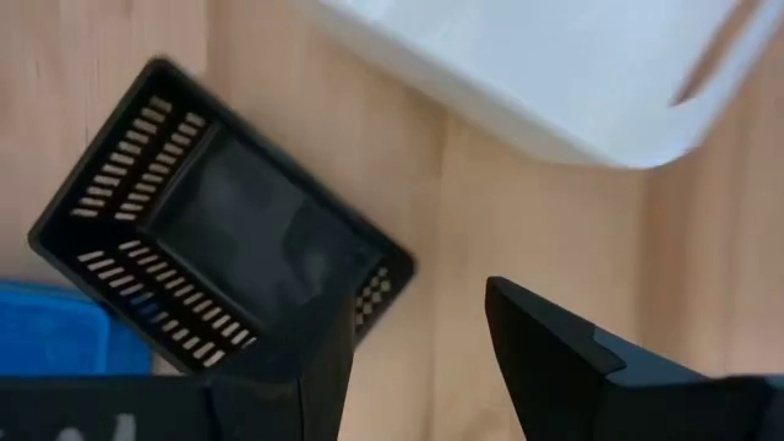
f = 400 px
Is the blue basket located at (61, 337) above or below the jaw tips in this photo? below
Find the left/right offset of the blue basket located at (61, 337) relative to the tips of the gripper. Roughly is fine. left by 18 centimeters
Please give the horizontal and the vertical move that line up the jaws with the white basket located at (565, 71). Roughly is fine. right by 9 centimeters; up by 6 centimeters
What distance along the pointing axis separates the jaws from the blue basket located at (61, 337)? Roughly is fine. 8 centimeters
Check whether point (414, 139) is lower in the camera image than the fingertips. no
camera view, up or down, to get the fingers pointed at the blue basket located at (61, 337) down
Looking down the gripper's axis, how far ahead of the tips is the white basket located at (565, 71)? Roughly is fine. 14 centimeters
